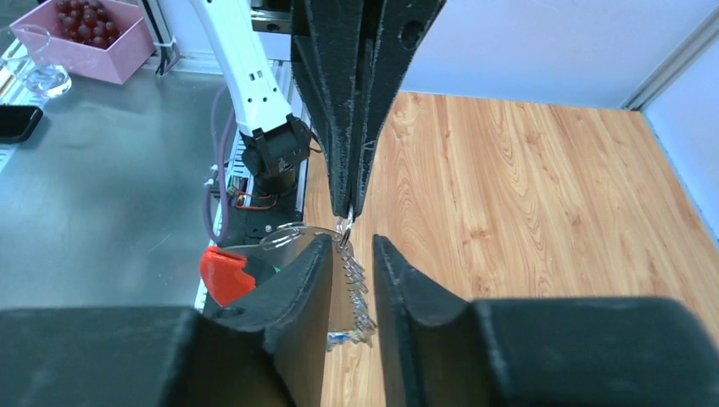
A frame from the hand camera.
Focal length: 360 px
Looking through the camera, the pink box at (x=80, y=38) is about 65.9 centimetres away.
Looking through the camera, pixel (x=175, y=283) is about 49.4 centimetres away.
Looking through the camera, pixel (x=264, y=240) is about 51.6 centimetres away.
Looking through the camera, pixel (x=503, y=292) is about 53.7 centimetres away.
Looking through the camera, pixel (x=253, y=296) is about 8.9 centimetres away.
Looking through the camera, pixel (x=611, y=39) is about 69.6 centimetres away.
